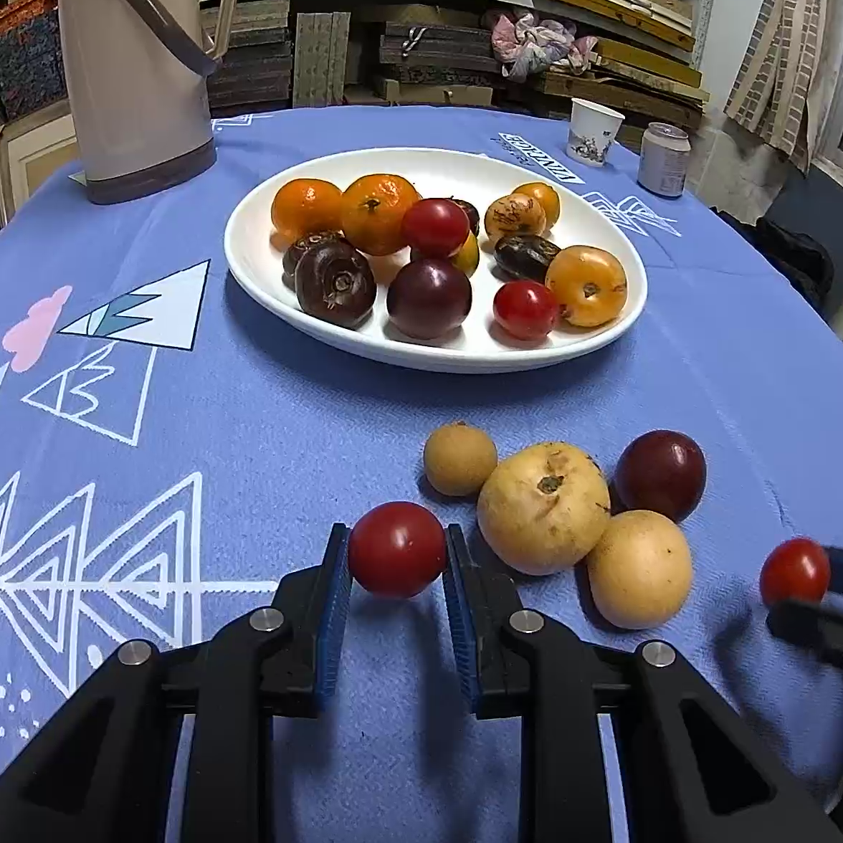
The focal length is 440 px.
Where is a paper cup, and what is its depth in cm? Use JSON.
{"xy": [596, 123], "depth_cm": 41.6}
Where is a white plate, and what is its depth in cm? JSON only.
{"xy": [477, 178], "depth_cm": 32.1}
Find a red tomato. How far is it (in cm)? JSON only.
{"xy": [397, 547], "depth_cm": 10.8}
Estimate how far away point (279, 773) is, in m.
0.103
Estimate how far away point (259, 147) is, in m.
0.415
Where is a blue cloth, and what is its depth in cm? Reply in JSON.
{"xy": [102, 492], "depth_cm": 15.8}
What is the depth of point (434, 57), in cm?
100.7
